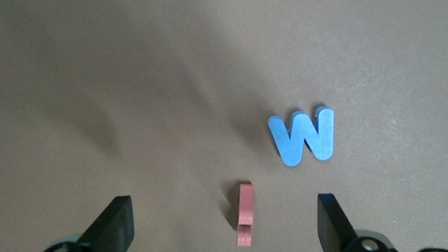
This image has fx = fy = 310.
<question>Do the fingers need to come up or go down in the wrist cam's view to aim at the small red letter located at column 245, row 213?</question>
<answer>down</answer>
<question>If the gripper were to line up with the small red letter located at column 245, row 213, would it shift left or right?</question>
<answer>right</answer>
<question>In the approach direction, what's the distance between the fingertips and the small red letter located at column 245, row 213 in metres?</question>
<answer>0.024</answer>
